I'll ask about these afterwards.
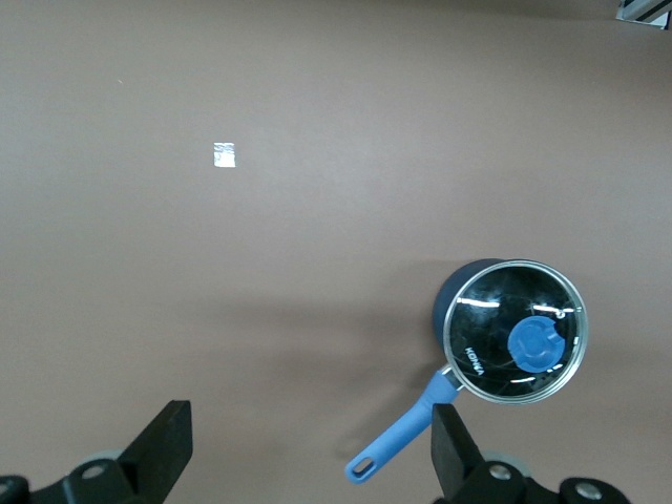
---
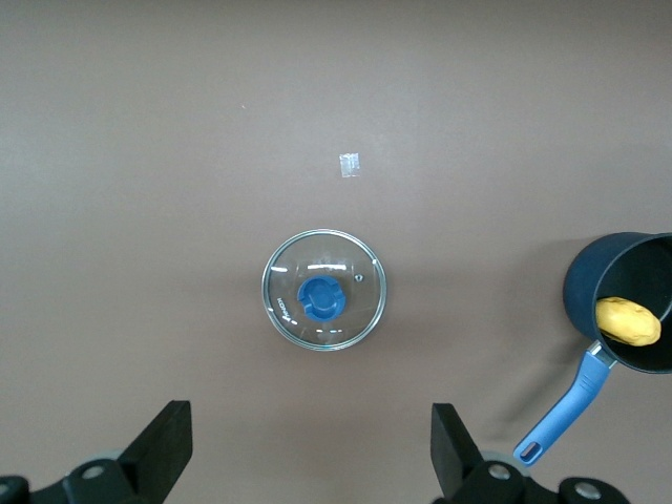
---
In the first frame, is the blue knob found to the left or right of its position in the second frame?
right
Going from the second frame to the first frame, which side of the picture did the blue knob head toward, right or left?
right
